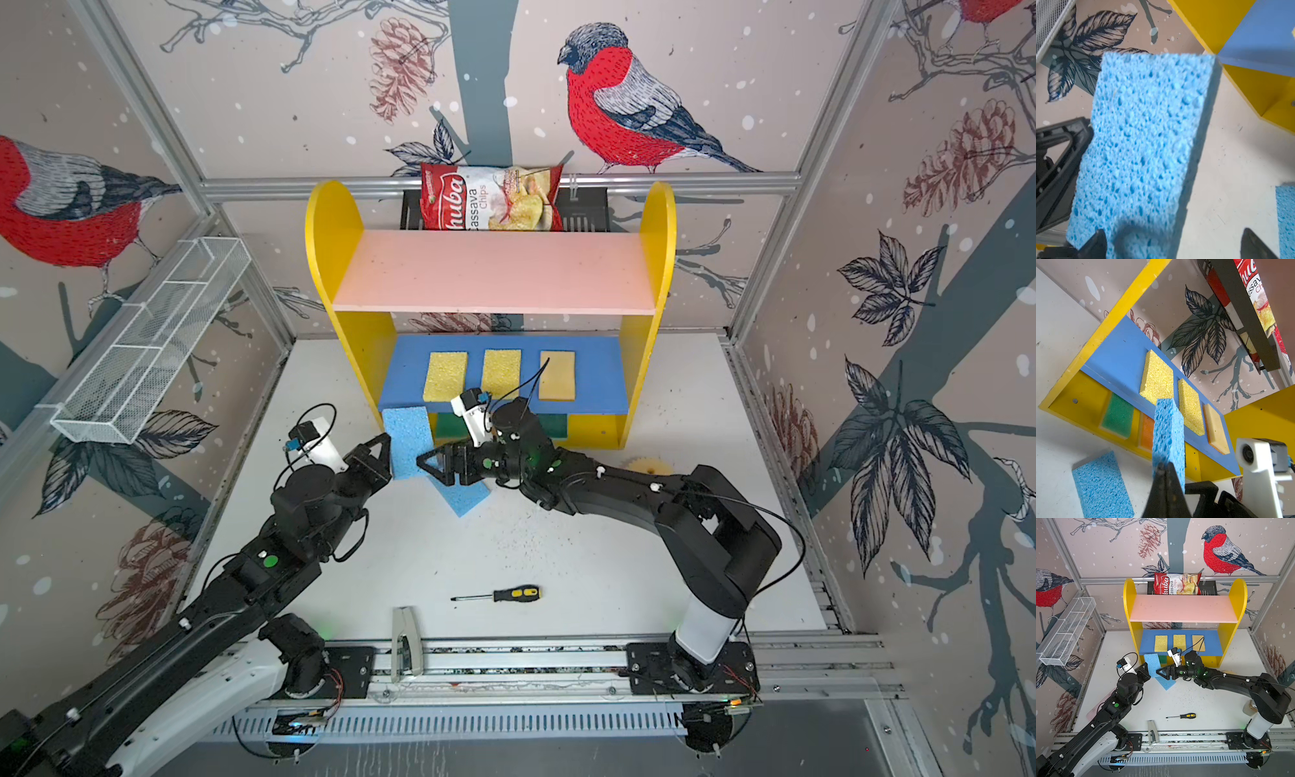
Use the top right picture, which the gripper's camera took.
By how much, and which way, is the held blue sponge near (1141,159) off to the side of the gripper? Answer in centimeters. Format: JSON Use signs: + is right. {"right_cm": -1.7}
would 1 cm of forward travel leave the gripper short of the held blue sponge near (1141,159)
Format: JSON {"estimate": true}
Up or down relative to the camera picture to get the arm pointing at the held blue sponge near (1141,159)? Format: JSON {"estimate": "up"}
